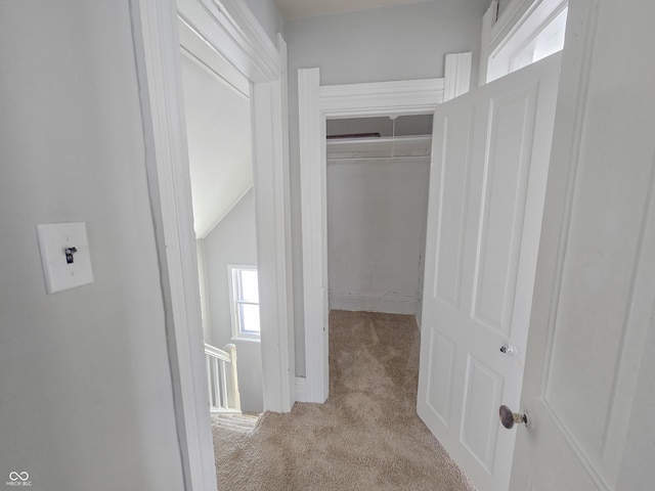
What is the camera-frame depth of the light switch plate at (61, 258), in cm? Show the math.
Edge pixels: (60, 222), (70, 289)
True size across the view ≈ 12.5 cm
Size in pixels = sqrt((70 - 60)^2 + (289 - 222)^2) = 68 px
Focal length ≈ 270 px
Depth = focal length * true size / size in pixels = 270 * 12.5 / 68 = 49.6 cm
